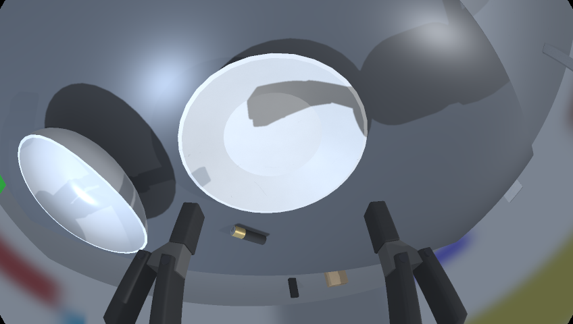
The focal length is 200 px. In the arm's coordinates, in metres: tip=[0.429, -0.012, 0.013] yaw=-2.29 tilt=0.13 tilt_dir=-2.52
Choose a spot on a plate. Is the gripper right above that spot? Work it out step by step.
Plate: pixel (272, 133)
Where the gripper would land: (271, 132)
Error right in the picture ≈ 0.002 m
Error up in the picture ≈ -0.001 m
Picture right, in the arm's axes = (cos(yaw), sin(yaw)) = (cos(-2.29), sin(-2.29)) = (-0.659, -0.752)
Picture up, in the arm's axes = (-sin(yaw), cos(yaw)) = (0.752, -0.659)
Move = error right · picture right + error up · picture up = 0.002 · (-0.659, -0.752) + (-0.001) · (0.752, -0.659) = (-0.002, -0.001) m
Goal = tip + move = (0.429, -0.012) + (-0.002, -0.001) = (0.427, -0.013) m
Distance to move = √((-0.002)² + (-0.001)²) = 0.002 m
Lined up (within 0.02 m)? 0.002 < 0.02, so yes
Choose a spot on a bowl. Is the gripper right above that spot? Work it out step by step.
Bowl: pixel (83, 190)
Where the gripper would land: (271, 132)
Error right in the picture ≈ -0.253 m
Error up in the picture ≈ -0.048 m
Picture right, in the arm's axes = (cos(yaw), sin(yaw)) = (cos(-2.29), sin(-2.29)) = (-0.659, -0.752)
Picture up, in the arm's axes = (-sin(yaw), cos(yaw)) = (0.752, -0.659)
Move = error right · picture right + error up · picture up = -0.253 · (-0.659, -0.752) + (-0.048) · (0.752, -0.659) = (0.131, 0.222) m
Goal = tip + move = (0.429, -0.012) + (0.131, 0.222) = (0.560, 0.210) m
Distance to move = √(0.131² + 0.222²) = 0.258 m
Lined up (within 0.02 m)? 0.258 ≥ 0.02, so no
